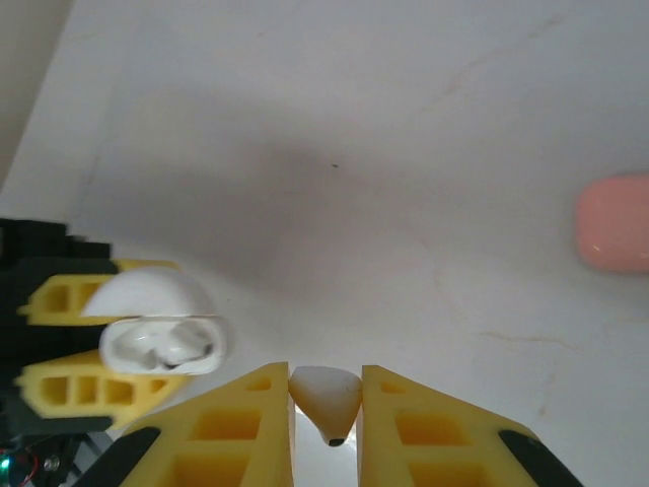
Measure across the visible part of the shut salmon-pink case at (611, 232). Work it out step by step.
True size ~ 4.4 cm
Endpoints: (611, 177), (611, 271)
Size in pixels = 271 - 177 = 94 px
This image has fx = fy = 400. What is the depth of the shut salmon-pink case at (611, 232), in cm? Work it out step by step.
Depth = focal length * true size / size in pixels = 400 * 4.4 / 94 = 18.7 cm
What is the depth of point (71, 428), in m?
0.15
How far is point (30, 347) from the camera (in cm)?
16.9
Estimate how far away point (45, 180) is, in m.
0.48
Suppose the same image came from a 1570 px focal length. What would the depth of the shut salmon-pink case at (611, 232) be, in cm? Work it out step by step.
Depth = focal length * true size / size in pixels = 1570 * 4.4 / 94 = 73.5 cm
